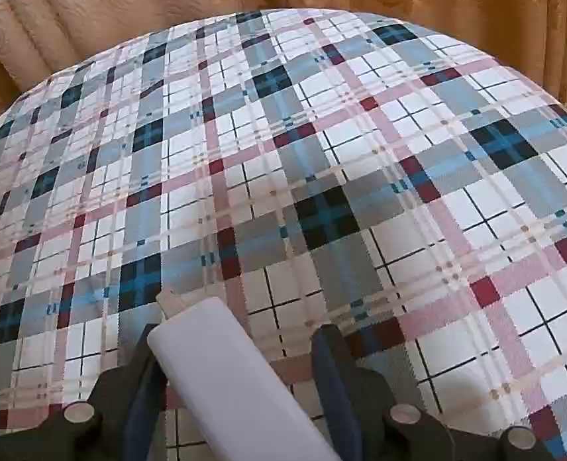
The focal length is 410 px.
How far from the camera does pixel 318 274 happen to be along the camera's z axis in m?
0.14

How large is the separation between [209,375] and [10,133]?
334 mm

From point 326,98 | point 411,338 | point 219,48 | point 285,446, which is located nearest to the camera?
point 285,446

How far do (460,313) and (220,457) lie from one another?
8.2 centimetres

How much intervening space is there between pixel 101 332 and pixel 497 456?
148mm

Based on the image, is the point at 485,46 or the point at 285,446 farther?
the point at 485,46

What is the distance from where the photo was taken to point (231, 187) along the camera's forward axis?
0.18 meters

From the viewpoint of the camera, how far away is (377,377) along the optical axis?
0.09 m

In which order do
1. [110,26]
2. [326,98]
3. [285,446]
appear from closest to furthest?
[285,446]
[326,98]
[110,26]

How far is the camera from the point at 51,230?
204mm

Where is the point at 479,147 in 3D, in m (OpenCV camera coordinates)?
(0.081, -0.033, 0.151)

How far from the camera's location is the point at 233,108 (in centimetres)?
22.4

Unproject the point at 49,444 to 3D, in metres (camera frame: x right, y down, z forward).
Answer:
(-0.044, 0.042, 0.061)

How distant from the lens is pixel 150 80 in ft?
0.90

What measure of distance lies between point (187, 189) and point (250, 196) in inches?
1.39

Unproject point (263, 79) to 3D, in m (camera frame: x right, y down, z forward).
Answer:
(-0.011, -0.089, 0.231)

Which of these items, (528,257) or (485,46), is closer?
(528,257)

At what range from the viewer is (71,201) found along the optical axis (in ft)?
0.71

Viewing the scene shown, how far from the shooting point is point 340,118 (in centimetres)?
18.9

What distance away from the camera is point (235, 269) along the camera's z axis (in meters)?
0.15

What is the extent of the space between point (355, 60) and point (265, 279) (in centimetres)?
13.8

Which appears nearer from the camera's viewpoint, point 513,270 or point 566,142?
point 513,270

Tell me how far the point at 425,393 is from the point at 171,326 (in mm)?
73
